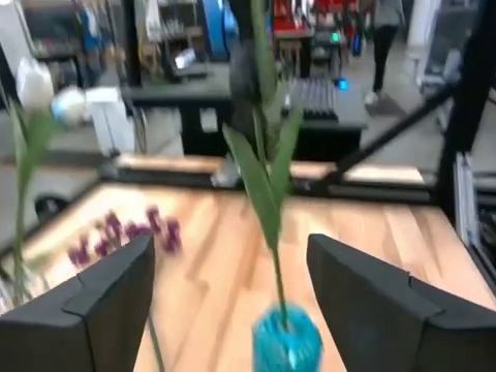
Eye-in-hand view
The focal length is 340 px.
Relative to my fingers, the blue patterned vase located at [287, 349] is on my right.
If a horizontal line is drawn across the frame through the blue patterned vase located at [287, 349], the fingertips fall above it.
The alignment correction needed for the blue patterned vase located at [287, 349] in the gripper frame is 53 mm to the right and 140 mm down.
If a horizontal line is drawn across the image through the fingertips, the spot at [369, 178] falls above it.
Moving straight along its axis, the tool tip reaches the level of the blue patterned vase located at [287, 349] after 94 mm.
